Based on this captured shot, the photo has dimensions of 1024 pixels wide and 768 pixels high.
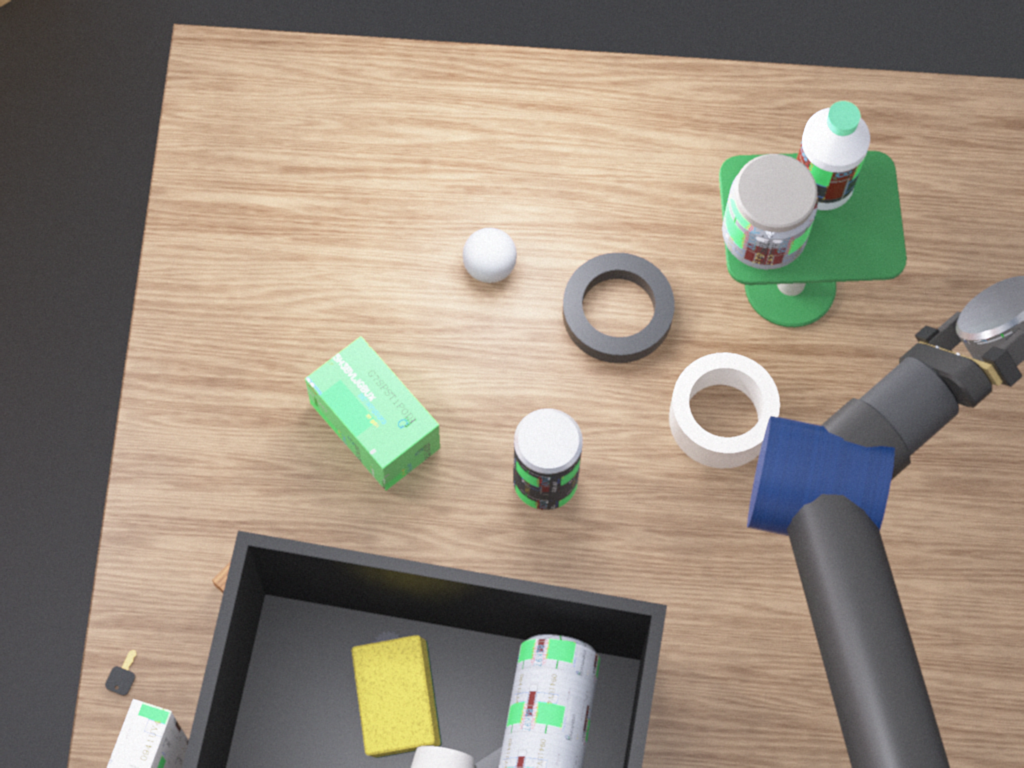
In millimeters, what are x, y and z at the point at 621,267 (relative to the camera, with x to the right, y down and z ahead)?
(114, -121, 2256)

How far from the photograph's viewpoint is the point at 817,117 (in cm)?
203.9

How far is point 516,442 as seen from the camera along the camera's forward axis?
2082 mm

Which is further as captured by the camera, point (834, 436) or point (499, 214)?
point (499, 214)

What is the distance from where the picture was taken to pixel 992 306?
1876 millimetres

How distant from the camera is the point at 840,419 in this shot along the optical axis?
1835mm

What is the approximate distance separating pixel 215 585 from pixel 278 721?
0.495 ft

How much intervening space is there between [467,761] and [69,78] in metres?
1.592

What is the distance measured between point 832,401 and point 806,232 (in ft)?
0.819

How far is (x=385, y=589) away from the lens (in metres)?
2.049

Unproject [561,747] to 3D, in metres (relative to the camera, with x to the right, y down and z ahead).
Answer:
(0.045, 0.328, 1.953)

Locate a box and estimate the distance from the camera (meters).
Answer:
[373,413], 2.145 meters

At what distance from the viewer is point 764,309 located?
225.8 cm

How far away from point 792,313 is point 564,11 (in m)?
1.175

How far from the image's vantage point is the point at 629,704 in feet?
6.921

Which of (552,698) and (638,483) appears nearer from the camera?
(552,698)

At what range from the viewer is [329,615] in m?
2.139

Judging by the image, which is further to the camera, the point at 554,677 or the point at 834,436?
the point at 554,677
